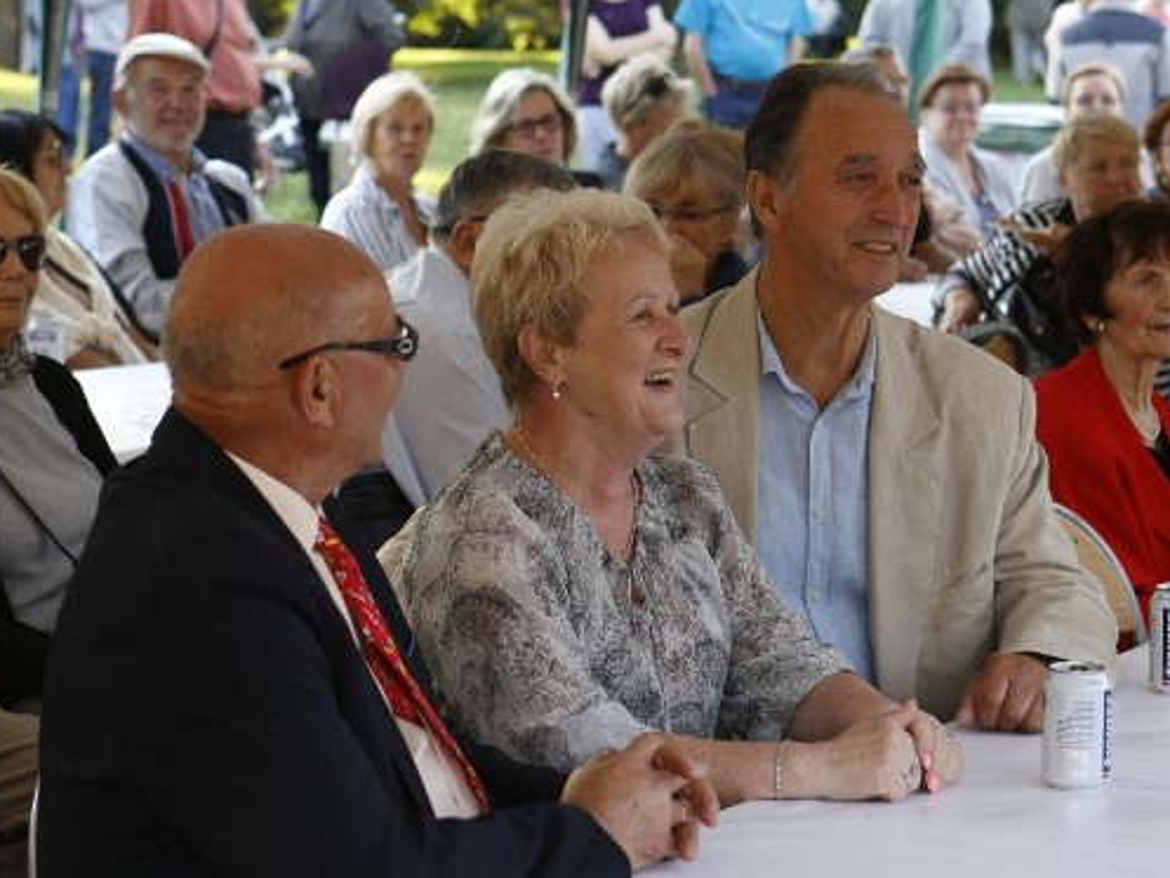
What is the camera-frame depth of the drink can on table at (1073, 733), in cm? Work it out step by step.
Edge pixels: (1077, 662), (1074, 789)
Real size across the line of sight: about 13.2 cm
Apparent size = sqrt((1077 - 1074)^2 + (789 - 662)^2) = 127 px
Focal length: about 2270 px
Depth = focal length * real size / apparent size = 2270 * 13.2 / 127 = 235.9 cm
